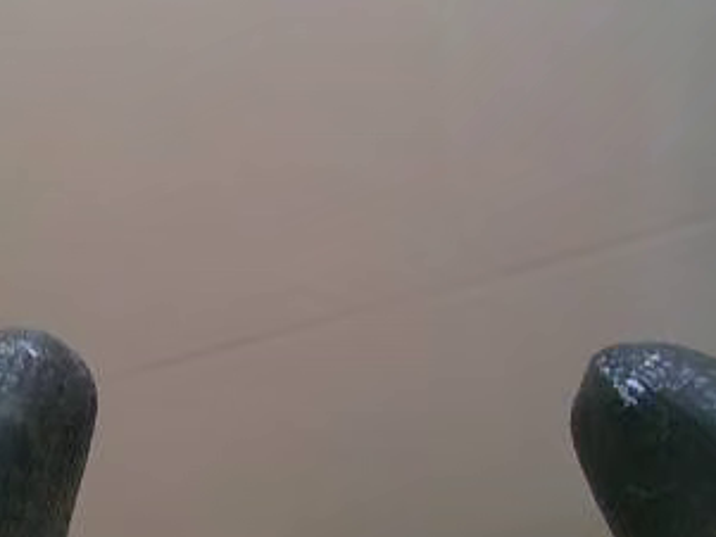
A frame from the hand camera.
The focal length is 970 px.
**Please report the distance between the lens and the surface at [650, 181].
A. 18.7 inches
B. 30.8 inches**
A

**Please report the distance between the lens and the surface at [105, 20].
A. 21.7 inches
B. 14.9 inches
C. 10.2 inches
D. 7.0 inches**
B

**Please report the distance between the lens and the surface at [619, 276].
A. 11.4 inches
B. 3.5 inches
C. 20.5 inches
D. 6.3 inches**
C

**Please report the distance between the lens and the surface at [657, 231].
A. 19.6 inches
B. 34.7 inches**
A

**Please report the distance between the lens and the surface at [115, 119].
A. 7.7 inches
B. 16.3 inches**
B

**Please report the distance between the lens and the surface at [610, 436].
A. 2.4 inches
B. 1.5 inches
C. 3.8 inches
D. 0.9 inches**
C

